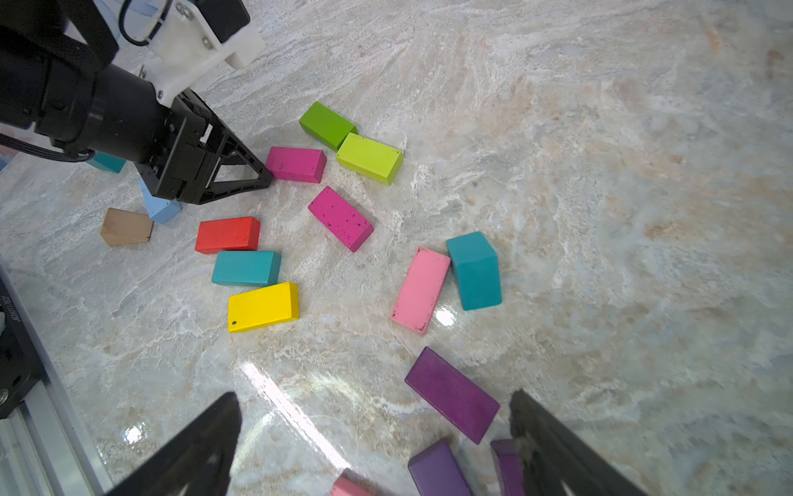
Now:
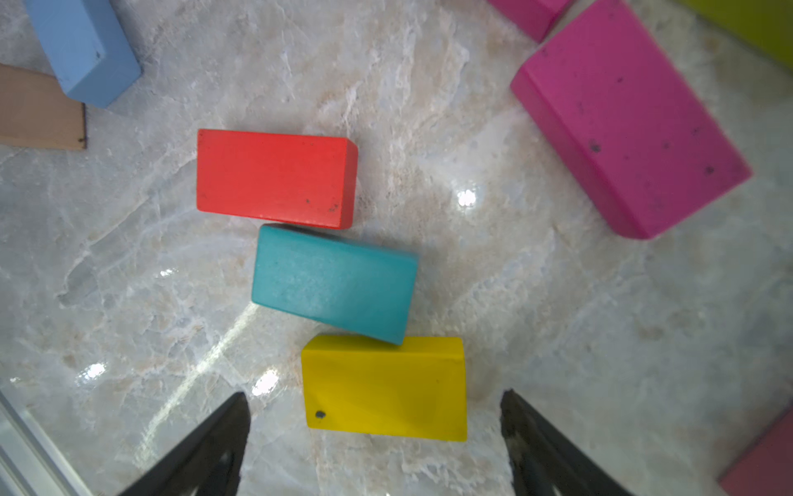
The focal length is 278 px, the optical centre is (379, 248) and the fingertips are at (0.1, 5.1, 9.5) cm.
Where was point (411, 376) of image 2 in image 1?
[270, 294]
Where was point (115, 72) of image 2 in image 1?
[171, 209]
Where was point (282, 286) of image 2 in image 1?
[224, 271]
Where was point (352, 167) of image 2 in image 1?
[256, 227]
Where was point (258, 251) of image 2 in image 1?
[216, 260]
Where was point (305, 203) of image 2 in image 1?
[235, 239]
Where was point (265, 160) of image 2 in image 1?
[223, 227]
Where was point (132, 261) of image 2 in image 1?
[158, 285]
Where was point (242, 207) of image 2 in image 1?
[213, 245]
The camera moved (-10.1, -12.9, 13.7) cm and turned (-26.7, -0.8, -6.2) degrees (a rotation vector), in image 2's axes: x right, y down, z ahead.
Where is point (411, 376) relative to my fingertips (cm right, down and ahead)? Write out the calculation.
Match in image 1: (270, 294)
Lens distortion: small
Without the rotation = (270, 294) rotated by (26.7, 0.8, 6.2) degrees = (273, 149)
Shift in y = 149 - 376 = -227 px
Pixels from centre = 149 - 248 = -99 px
Depth = (focal length * move down - pixels from centre * move ahead) / shift = (278 * (-12.9) - (-99) * 13.7) / (-227) = (-3586.2 - (-1356.3)) / (-227) = -2229.9 / (-227) = 9.8 cm
Right of the camera ≈ 1.1 cm
Down from the camera ≈ 4.2 cm
From the fingertips = (right, down, depth) - fingertips = (1.1, 4.2, 9.8) - (0.1, 5.1, 9.5) = (1.0, -0.9, 0.3) cm
Is that point where the fingertips would close? maybe
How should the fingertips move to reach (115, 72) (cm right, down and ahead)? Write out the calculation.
Match in image 1: (171, 209)
Lens distortion: small
Without the rotation = (171, 209) rotated by (26.7, 0.8, 6.2) degrees = (145, 27)
Shift in y = 27 - 72 = -45 px
Pixels from centre = 27 - 248 = -221 px
Depth = (focal length * move down - pixels from centre * move ahead) / shift = (278 * (-12.9) - (-221) * 13.7) / (-45) = (-3586.2 - (-3027.7)) / (-45) = -558.5 / (-45) = 12.4 cm
Right of the camera ≈ -11.8 cm
Down from the camera ≈ -7.3 cm
From the fingertips = (right, down, depth) - fingertips = (-11.8, -7.3, 12.4) - (0.1, 5.1, 9.5) = (-11.9, -12.4, 2.9) cm
Is that point where the fingertips would close? no
